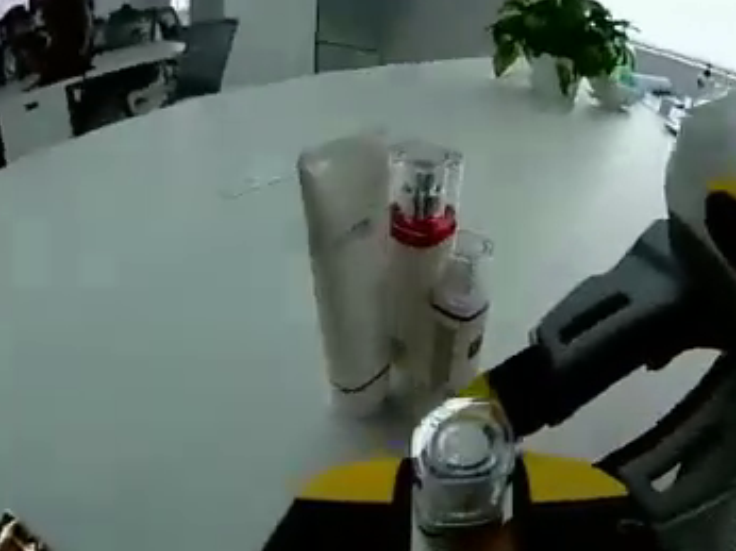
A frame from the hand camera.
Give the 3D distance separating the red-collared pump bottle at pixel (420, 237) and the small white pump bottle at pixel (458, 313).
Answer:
about 1.9 in
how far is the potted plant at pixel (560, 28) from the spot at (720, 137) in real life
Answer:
about 43.2 in
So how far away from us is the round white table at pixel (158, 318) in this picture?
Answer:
about 15.0 in
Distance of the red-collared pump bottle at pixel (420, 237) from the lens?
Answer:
about 9.8 in
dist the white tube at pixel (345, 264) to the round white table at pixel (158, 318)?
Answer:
about 9.7 in
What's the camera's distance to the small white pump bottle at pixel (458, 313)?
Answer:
about 10.0 in
